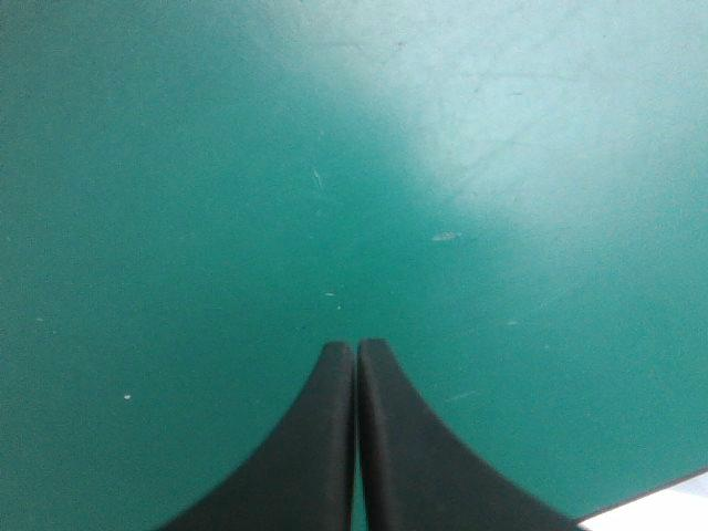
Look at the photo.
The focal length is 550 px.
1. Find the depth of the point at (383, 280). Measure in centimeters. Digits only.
20.0
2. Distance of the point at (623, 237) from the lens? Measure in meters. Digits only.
0.190
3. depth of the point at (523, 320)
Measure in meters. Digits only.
0.199
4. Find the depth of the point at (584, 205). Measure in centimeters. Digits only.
18.9
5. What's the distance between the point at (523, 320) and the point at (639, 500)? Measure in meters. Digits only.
0.087
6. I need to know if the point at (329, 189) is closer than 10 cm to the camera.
no
